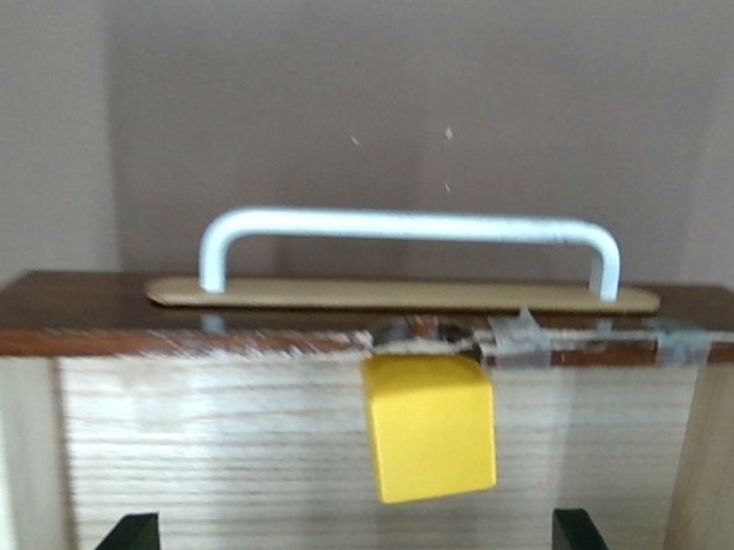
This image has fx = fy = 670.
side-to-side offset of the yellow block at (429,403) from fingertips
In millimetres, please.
Looks like 22 mm to the right.
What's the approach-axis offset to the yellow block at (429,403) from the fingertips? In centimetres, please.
8.9 cm.
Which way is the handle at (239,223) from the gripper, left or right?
left
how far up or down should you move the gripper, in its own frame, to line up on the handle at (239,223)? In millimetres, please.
Move the gripper 71 mm up.
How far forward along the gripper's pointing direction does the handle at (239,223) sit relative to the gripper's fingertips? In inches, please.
Approximately 3.5 in.
